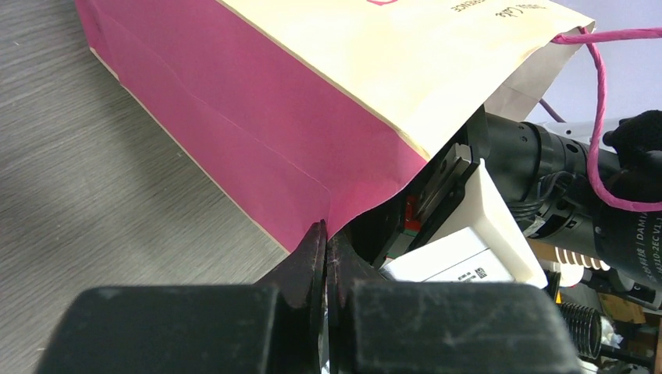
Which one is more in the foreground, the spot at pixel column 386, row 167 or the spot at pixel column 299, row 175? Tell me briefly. That's the spot at pixel column 386, row 167.
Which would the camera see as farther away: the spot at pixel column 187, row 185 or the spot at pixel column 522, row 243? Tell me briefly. Looks like the spot at pixel column 187, row 185.
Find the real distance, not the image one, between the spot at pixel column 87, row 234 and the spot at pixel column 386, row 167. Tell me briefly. Around 25.6 cm.
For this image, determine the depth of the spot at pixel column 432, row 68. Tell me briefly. It's 10.9 cm away.
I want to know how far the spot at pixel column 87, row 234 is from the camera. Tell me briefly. 25.4 cm or so.
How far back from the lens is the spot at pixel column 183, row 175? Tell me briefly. Depth: 30.1 cm.
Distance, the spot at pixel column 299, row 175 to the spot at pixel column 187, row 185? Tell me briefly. I get 20.6 cm.
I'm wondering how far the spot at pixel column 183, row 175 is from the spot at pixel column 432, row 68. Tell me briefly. roughly 25.5 cm
